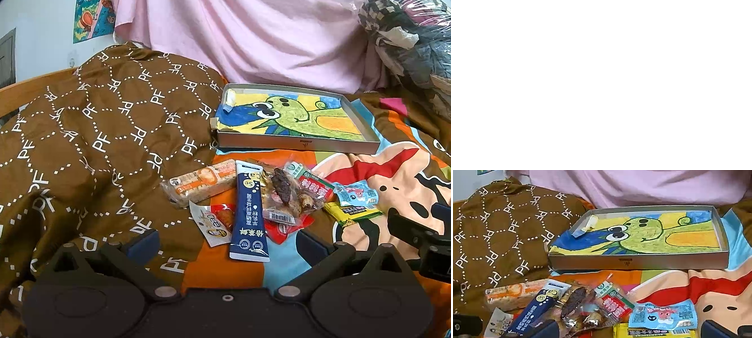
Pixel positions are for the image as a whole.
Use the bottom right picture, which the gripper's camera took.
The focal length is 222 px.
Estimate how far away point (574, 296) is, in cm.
33.3
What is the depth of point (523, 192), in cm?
55.5
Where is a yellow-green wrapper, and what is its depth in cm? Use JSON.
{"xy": [655, 337], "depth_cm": 26.3}
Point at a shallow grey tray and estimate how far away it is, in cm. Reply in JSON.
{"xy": [640, 266], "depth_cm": 39.8}
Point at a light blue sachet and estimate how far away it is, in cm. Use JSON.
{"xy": [663, 315], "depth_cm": 29.2}
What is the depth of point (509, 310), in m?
0.333
